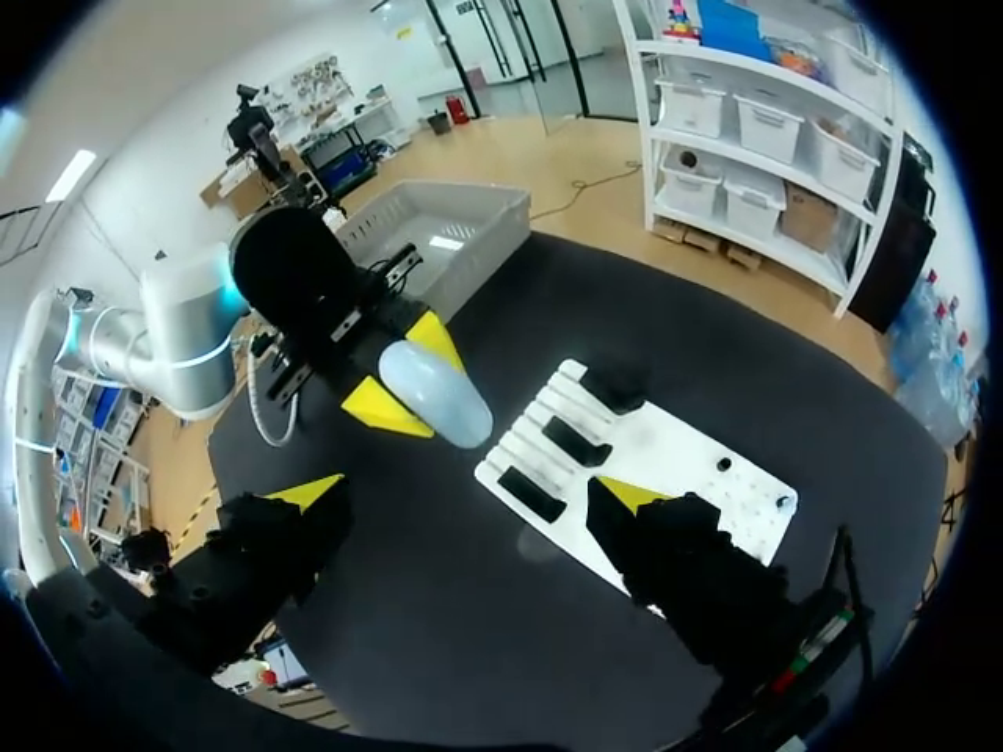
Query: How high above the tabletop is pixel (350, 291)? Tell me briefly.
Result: Relative to the tabletop, the height of pixel (350, 291) is 7.7in.
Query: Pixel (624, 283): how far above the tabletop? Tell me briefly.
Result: Measured up from the tabletop, pixel (624, 283) is at 0.0in.
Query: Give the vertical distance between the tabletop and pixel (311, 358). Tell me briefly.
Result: Pixel (311, 358) is 7.5in above the tabletop.
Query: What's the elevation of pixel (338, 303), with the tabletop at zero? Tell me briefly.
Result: Relative to the tabletop, the height of pixel (338, 303) is 7.7in.
